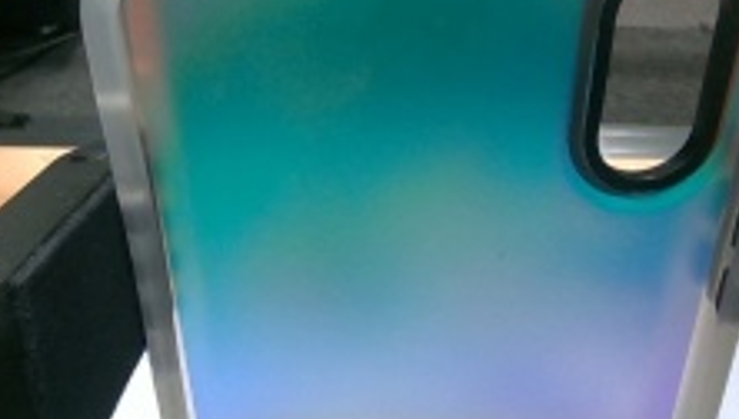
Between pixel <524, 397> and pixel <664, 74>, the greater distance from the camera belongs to pixel <664, 74>.
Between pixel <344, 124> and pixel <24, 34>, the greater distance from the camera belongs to pixel <24, 34>.
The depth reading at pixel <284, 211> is 8.1 centimetres.
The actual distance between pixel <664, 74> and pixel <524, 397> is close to 138.8 centimetres.
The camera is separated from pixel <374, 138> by 7.7 centimetres.
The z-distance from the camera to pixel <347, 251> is 8.3 centimetres.
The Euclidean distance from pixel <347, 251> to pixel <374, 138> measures 1.4 centimetres.
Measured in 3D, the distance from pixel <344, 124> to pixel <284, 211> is 1.2 centimetres.
